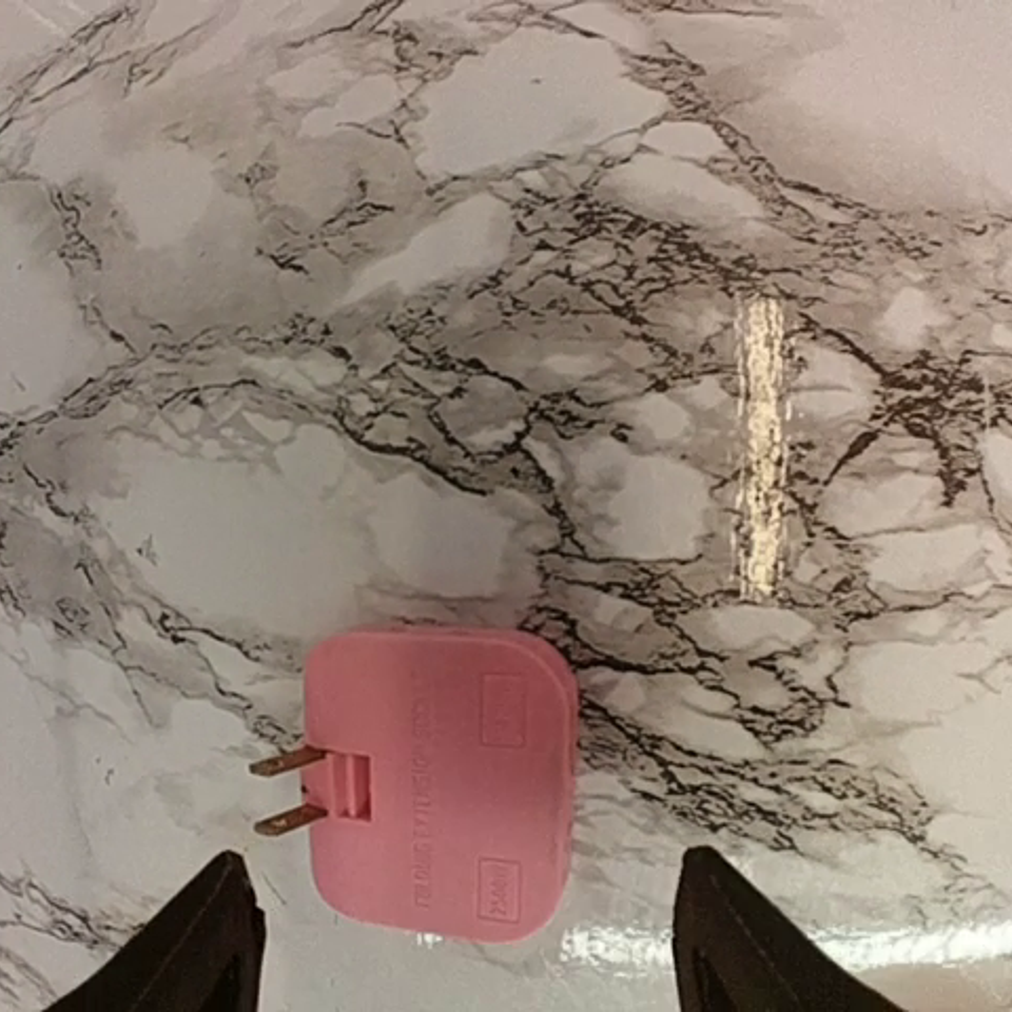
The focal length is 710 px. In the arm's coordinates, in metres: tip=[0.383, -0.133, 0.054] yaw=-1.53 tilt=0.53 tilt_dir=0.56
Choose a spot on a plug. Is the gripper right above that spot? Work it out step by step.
Plug: at (433, 760)
Spot straight below the gripper: (518, 805)
Gap right in the picture: about -0.017 m
Gap up in the picture: about 0.008 m
Picture right, in the arm's axes = (cos(yaw), sin(yaw)) = (cos(-1.53), sin(-1.53)) = (0.041, -0.999)
Picture up, in the arm's axes = (-sin(yaw), cos(yaw)) = (0.999, 0.041)
Move = gap right * picture right + gap up * picture up = -0.017 * (0.041, -0.999) + 0.008 * (0.999, 0.041) = (0.007, 0.017) m
New position = tip + move = (0.383, -0.133) + (0.007, 0.017) = (0.390, -0.116) m
Distance to move = sqrt(0.007^2 + 0.017^2) = 0.018 m
Lined up (within 0.02 m)? 0.018 < 0.02, so yes
